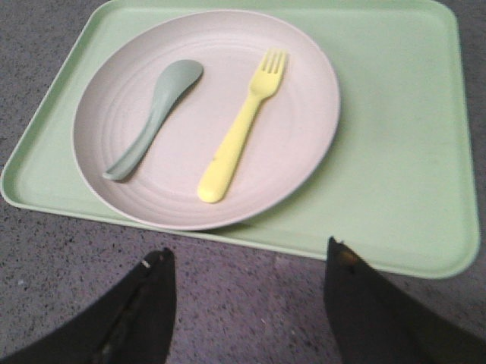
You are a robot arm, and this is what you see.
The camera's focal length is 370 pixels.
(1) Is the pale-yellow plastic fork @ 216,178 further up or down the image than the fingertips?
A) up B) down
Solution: A
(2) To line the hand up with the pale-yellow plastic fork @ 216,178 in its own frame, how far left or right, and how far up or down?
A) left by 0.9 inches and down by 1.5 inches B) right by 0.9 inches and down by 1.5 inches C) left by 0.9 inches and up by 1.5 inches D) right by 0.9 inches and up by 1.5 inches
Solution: A
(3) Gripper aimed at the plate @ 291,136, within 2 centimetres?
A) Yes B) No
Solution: B
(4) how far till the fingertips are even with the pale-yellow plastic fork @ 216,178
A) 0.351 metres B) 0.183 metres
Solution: B
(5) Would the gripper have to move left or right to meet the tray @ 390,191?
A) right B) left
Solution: A
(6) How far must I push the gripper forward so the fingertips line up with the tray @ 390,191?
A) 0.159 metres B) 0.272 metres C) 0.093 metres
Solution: A
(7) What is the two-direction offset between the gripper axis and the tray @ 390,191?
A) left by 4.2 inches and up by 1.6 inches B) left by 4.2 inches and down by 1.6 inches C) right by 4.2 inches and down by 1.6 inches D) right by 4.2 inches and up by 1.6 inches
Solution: C
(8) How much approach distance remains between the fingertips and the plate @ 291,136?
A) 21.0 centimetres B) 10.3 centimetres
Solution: A
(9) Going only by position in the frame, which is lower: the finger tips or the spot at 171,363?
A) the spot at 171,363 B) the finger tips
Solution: A
